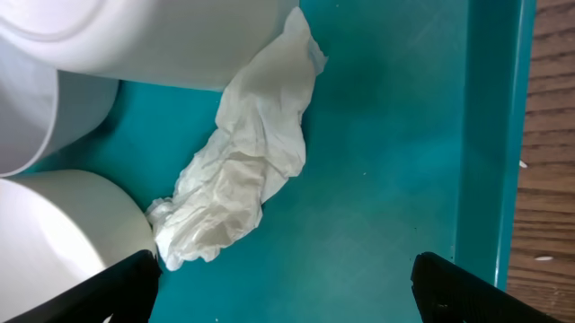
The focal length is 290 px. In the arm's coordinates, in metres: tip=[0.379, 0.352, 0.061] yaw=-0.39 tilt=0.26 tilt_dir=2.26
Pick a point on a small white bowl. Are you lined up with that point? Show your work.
Small white bowl: at (57, 102)
Spot straight below the gripper: (312, 193)
Error right in the image ≈ -0.098 m
Error up in the image ≈ 0.048 m
Image right, in the arm's axes = (cos(yaw), sin(yaw)) = (cos(-0.39), sin(-0.39)) = (0.925, -0.380)
Image up, in the arm's axes = (-sin(yaw), cos(yaw)) = (0.380, 0.925)
Move = error right · image right + error up · image up = -0.098 · (0.925, -0.380) + 0.048 · (0.380, 0.925) = (-0.072, 0.082) m
Target = tip + move = (0.379, 0.352) + (-0.072, 0.082) = (0.307, 0.434) m
Length of the move = √((-0.072)² + 0.082²) = 0.109 m
Lined up (within 0.02 m)? 0.109 ≥ 0.02, so no
